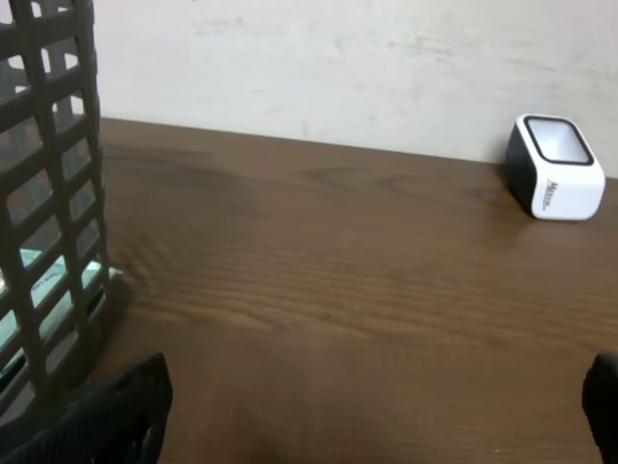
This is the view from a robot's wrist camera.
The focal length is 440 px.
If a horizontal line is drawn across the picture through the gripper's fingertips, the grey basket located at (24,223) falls above it.
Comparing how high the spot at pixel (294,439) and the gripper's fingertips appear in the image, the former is lower.
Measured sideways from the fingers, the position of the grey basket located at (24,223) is 0.138 meters to the left.
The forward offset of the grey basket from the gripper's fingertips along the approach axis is 0.083 meters.
